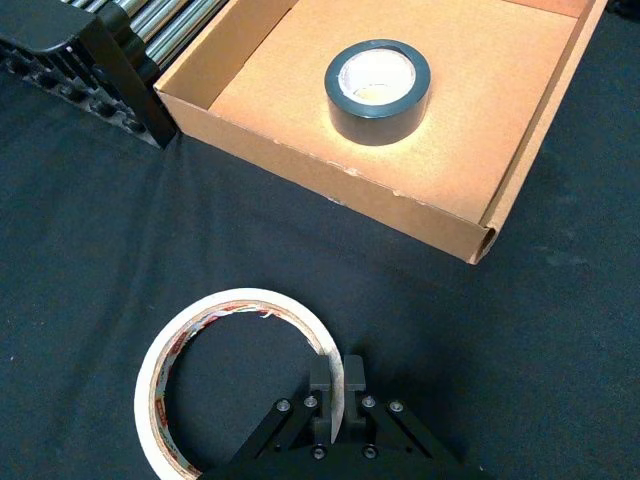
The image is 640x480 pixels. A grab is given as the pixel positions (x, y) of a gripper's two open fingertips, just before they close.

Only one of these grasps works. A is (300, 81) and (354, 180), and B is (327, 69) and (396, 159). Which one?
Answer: B

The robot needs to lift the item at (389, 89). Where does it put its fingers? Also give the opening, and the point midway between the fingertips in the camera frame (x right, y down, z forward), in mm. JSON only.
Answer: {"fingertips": [[310, 105], [443, 99]], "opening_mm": 81, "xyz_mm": [32, -88, 240]}

